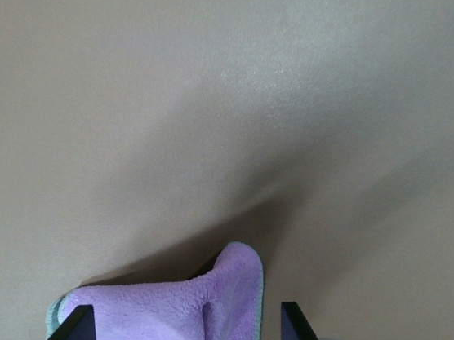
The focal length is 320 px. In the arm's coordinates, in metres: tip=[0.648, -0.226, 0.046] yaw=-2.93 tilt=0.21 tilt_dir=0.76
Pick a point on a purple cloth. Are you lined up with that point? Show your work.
Purple cloth: pixel (165, 333)
Spot straight below the gripper: (197, 286)
Gap right in the image ≈ -0.026 m
Gap up in the image ≈ -0.043 m
Image right, in the arm's axes = (cos(yaw), sin(yaw)) = (cos(-2.93), sin(-2.93)) = (-0.978, -0.210)
Image up, in the arm's axes = (-sin(yaw), cos(yaw)) = (0.210, -0.978)
Move = gap right · image right + gap up · image up = -0.026 · (-0.978, -0.210) + (-0.043) · (0.210, -0.978) = (0.016, 0.048) m
Target = tip + move = (0.648, -0.226) + (0.016, 0.048) = (0.664, -0.178) m
Length of the move = √(0.016² + 0.048²) = 0.051 m
Lined up (within 0.02 m)? 0.051 ≥ 0.02, so no
